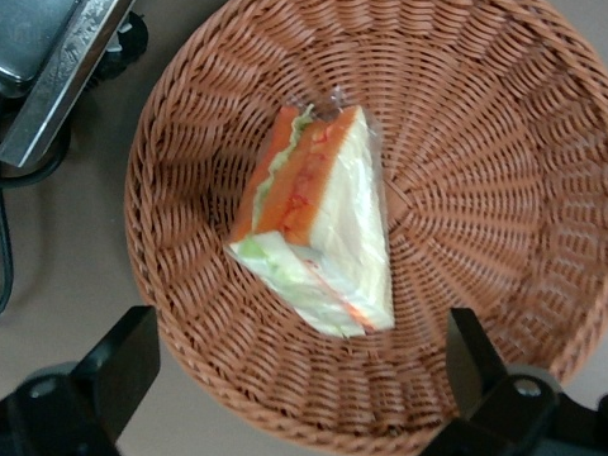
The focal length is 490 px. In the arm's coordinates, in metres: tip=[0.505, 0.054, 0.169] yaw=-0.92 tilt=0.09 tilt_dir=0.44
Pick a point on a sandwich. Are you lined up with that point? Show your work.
Sandwich: pixel (316, 223)
Spot straight below the gripper: (312, 272)
Error right in the image ≈ 0.003 m
Error up in the image ≈ 0.023 m
Image right, in the arm's axes = (cos(yaw), sin(yaw)) = (cos(-0.92), sin(-0.92)) = (0.606, -0.796)
Image up, in the arm's axes = (-sin(yaw), cos(yaw)) = (0.796, 0.606)
Move = error right · image right + error up · image up = 0.003 · (0.606, -0.796) + 0.023 · (0.796, 0.606) = (0.020, 0.012) m
New position = tip + move = (0.505, 0.054) + (0.020, 0.012) = (0.525, 0.066) m
Length of the move = √(0.020² + 0.012²) = 0.023 m
Lined up (within 0.02 m)? 0.023 ≥ 0.02, so no
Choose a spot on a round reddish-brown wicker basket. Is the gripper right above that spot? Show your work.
Round reddish-brown wicker basket: pixel (503, 103)
Spot straight below the gripper: (312, 272)
Error right in the image ≈ 0.118 m
Error up in the image ≈ 0.075 m
Image right, in the arm's axes = (cos(yaw), sin(yaw)) = (cos(-0.92), sin(-0.92)) = (0.606, -0.796)
Image up, in the arm's axes = (-sin(yaw), cos(yaw)) = (0.796, 0.606)
Move = error right · image right + error up · image up = 0.118 · (0.606, -0.796) + 0.075 · (0.796, 0.606) = (0.131, -0.048) m
New position = tip + move = (0.505, 0.054) + (0.131, -0.048) = (0.636, 0.006) m
Length of the move = √(0.131² + (-0.048)²) = 0.140 m
Lined up (within 0.02 m)? 0.140 ≥ 0.02, so no
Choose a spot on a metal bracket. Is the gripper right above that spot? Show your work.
Metal bracket: pixel (86, 41)
Spot straight below the gripper: (312, 272)
Error right in the image ≈ -0.109 m
Error up in the image ≈ 0.106 m
Image right, in the arm's axes = (cos(yaw), sin(yaw)) = (cos(-0.92), sin(-0.92)) = (0.606, -0.796)
Image up, in the arm's axes = (-sin(yaw), cos(yaw)) = (0.796, 0.606)
Move = error right · image right + error up · image up = -0.109 · (0.606, -0.796) + 0.106 · (0.796, 0.606) = (0.018, 0.151) m
New position = tip + move = (0.505, 0.054) + (0.018, 0.151) = (0.523, 0.205) m
Length of the move = √(0.018² + 0.151²) = 0.152 m
Lined up (within 0.02 m)? 0.152 ≥ 0.02, so no
